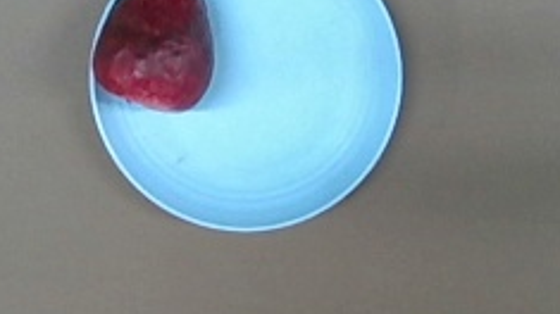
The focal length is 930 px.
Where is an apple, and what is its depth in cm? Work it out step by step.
Location: (153, 53)
Endpoints: (105, 24), (214, 60)
Apparent size = sqrt((214 - 105)^2 + (60 - 24)^2) = 115 px
Physical size: about 6.6 cm
Depth = focal length * physical size / apparent size = 930 * 6.6 / 115 = 53.4 cm
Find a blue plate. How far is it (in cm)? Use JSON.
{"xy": [291, 124], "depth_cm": 61.3}
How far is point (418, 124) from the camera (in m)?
0.62
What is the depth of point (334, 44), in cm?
60.7
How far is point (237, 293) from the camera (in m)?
0.64
